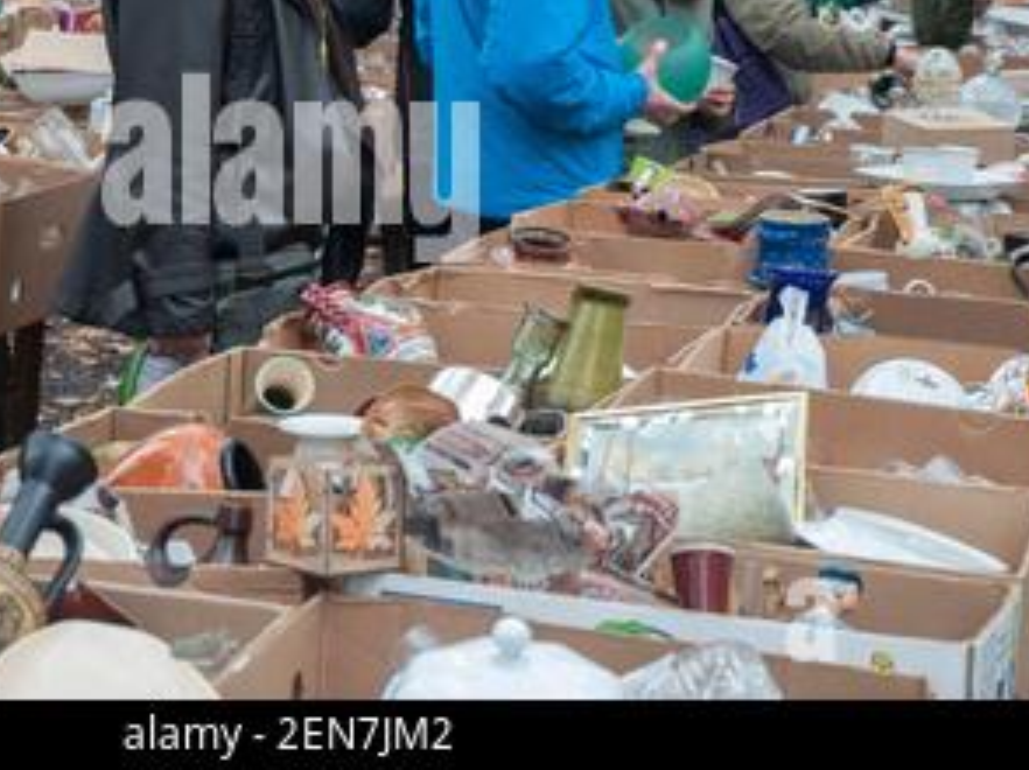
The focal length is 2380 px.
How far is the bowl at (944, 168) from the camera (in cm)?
542.6
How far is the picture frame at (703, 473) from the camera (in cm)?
304.7
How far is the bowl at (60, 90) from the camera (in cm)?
738.1
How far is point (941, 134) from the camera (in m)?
5.93
